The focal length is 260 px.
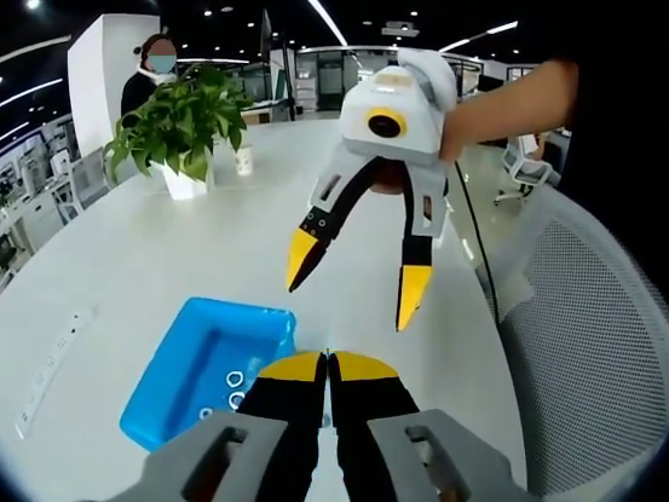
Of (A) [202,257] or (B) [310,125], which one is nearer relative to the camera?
(A) [202,257]

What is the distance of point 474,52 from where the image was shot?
3.83 meters

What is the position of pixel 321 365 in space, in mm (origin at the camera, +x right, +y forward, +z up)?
(-5, 102, -50)

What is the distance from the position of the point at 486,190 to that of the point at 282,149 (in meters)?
2.42

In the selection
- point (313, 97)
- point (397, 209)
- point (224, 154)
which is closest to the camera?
point (397, 209)

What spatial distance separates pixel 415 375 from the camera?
0.22 metres

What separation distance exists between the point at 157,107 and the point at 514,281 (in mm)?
736

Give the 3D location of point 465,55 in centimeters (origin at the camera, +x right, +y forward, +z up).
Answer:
(307.6, 399.0, 441.2)

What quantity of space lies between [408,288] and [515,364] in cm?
21.2

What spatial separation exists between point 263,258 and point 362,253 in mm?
150

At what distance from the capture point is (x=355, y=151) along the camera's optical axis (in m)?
0.20

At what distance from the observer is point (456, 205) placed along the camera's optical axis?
7.076 feet

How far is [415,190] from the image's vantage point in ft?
0.61

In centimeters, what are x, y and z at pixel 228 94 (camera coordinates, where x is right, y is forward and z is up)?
(-24.6, 47.5, 36.0)

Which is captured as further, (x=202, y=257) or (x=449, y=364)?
(x=202, y=257)

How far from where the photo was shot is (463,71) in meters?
4.15

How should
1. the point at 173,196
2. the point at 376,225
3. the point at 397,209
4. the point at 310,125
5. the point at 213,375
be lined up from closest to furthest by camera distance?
1. the point at 213,375
2. the point at 376,225
3. the point at 397,209
4. the point at 173,196
5. the point at 310,125

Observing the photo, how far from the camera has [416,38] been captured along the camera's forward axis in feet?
12.88

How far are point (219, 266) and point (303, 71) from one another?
20.275 ft

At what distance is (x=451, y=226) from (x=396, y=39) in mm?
6000

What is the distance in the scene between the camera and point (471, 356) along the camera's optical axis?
22.9cm

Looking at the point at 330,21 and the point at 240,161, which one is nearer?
the point at 240,161

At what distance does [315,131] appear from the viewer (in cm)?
119.6
